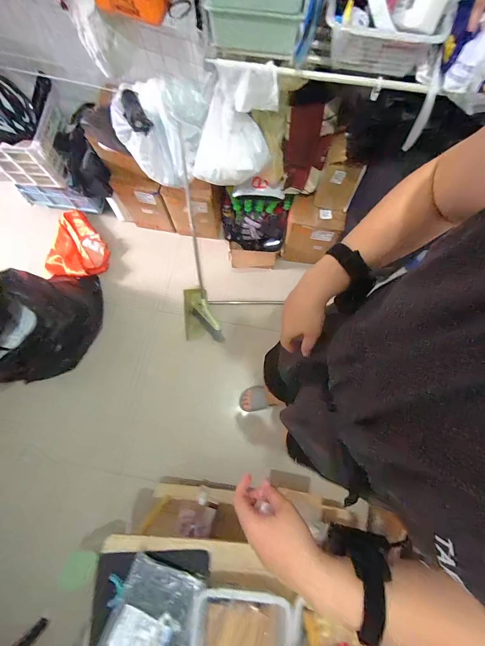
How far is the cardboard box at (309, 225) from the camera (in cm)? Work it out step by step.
Edges: (313, 195), (300, 263)
Real size: about 35.9 cm
Apparent size = sqrt((313 - 300)^2 + (263 - 195)^2) = 69 px
Focal length: about 270 px
Distance = focal length * real size / apparent size = 270 * 35.9 / 69 = 140.5 cm
